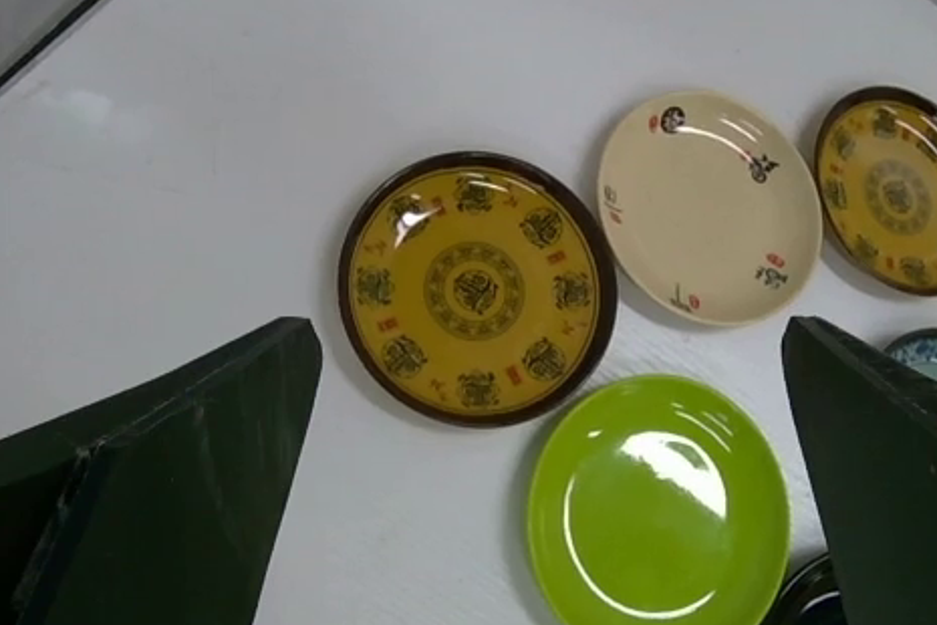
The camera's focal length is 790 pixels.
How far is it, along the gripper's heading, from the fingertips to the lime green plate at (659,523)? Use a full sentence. In the gripper's forward direction, the gap from the tips to the lime green plate at (659,523) measures 7.2cm.
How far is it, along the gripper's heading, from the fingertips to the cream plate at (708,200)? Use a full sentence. In the gripper's forward direction, the gap from the tips to the cream plate at (708,200) measures 25.3cm.
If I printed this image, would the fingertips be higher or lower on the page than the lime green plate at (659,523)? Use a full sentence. In the image, the fingertips appear higher than the lime green plate at (659,523).
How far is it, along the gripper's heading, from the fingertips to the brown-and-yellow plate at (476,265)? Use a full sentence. In the gripper's forward direction, the gap from the tips to the brown-and-yellow plate at (476,265) measures 18.8cm.
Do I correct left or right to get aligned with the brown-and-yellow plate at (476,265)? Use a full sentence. With respect to the fingers, the brown-and-yellow plate at (476,265) is located on the left.
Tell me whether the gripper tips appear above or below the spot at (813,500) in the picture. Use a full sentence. The gripper tips appear above the spot at (813,500) in the picture.
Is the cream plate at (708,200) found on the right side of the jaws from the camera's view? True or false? True.
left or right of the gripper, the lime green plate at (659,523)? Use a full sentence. Relative to the end effector, the lime green plate at (659,523) falls on the right.
